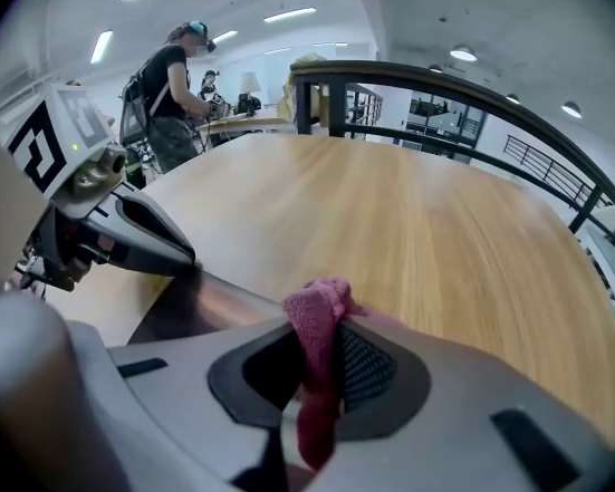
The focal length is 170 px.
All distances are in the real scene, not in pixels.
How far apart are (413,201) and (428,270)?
12.8cm

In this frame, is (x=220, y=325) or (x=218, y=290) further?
(x=218, y=290)

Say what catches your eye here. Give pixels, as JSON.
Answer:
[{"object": "cloth", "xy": [316, 326]}]

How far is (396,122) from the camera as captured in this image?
4.144 metres

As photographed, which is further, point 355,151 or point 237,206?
point 355,151

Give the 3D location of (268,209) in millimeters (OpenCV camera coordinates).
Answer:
(-53, -49, 221)

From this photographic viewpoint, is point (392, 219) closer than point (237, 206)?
Yes

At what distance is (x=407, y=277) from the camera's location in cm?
14.0

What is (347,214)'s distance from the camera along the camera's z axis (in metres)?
0.204

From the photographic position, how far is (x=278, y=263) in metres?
0.161

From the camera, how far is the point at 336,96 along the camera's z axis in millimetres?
465

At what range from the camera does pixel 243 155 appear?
389 mm

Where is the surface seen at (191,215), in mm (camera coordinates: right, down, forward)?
(-174, -42, 224)

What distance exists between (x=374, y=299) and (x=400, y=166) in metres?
0.317

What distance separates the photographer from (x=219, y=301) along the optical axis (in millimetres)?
137

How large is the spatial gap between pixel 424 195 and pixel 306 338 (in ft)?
0.908

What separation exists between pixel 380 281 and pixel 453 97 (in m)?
0.657

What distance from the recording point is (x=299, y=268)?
156 mm
